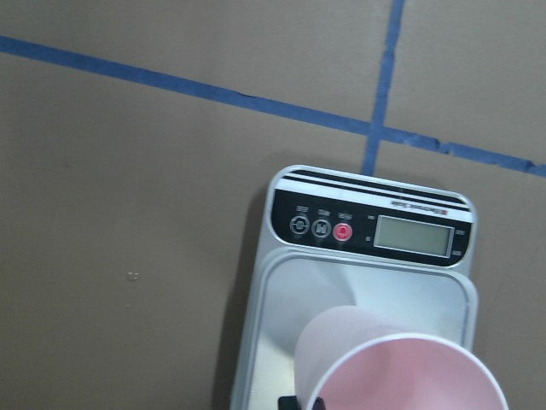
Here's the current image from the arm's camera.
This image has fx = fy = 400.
Depth reading at point (379, 185) (millimetres)? Leave out the unit.
265
is point (188, 320) closer than 500 millimetres to the camera
True or false?
true
Please determine how far apart point (50, 123) and point (49, 43) are. In millimetres, please. Leave out the unit.
51
Report the depth value at point (5, 277). In millimetres, please. Leave out the unit.
248
If I'm looking through this camera, how far away is point (300, 237) (millimetres)? Leave out the unit.
257
